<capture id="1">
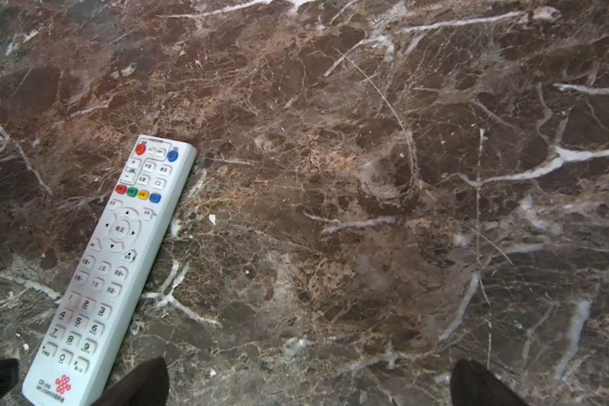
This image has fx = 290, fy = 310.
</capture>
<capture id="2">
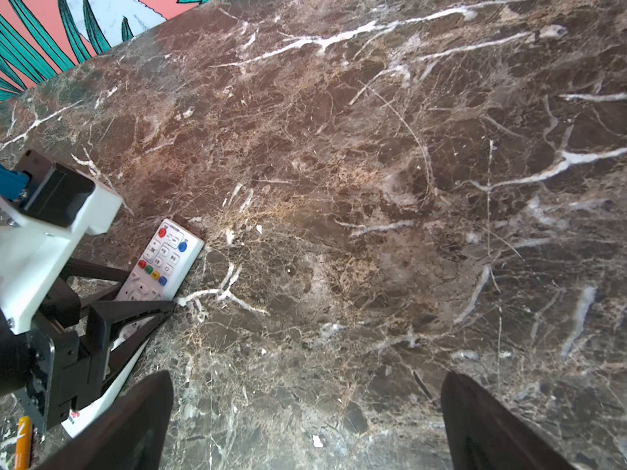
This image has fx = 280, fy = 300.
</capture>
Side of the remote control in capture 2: left.
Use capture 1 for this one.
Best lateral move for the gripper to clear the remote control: right.
